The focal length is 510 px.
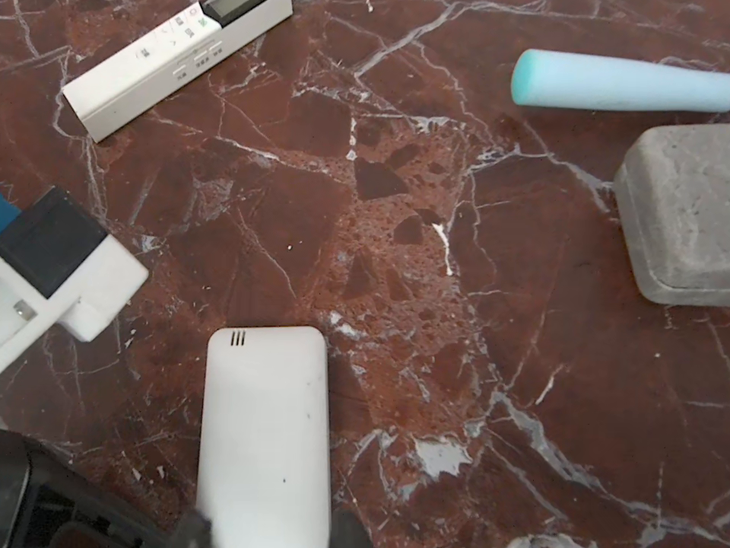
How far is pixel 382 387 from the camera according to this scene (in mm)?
239

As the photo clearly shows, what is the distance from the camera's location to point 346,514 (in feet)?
0.298

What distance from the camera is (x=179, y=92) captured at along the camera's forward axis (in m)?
0.306

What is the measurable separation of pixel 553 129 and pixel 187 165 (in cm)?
20.2

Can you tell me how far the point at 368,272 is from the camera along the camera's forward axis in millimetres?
260

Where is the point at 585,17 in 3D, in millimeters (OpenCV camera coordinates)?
(126, -143, 327)

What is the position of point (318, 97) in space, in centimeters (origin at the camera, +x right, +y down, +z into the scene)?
(-3.0, -10.0, 30.4)

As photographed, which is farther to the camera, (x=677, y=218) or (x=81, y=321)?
(x=677, y=218)

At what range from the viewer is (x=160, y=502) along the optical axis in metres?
0.216

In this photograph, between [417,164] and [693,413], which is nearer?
[693,413]

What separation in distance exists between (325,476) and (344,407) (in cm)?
3.2

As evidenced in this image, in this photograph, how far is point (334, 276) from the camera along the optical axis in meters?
0.259

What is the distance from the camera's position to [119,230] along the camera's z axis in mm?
267

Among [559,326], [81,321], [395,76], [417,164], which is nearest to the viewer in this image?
[81,321]

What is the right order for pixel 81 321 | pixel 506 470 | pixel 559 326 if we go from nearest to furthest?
pixel 81 321 → pixel 506 470 → pixel 559 326

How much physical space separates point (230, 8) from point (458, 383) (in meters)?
0.240

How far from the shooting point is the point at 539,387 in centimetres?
24.1

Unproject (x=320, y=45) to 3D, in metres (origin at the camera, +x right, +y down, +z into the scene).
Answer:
(-0.030, -0.137, 0.321)

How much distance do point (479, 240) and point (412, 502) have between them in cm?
11.8

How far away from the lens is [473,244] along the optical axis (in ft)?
0.876

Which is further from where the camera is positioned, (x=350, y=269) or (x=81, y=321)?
(x=350, y=269)

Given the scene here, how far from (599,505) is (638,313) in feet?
0.262

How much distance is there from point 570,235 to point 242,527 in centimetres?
19.4
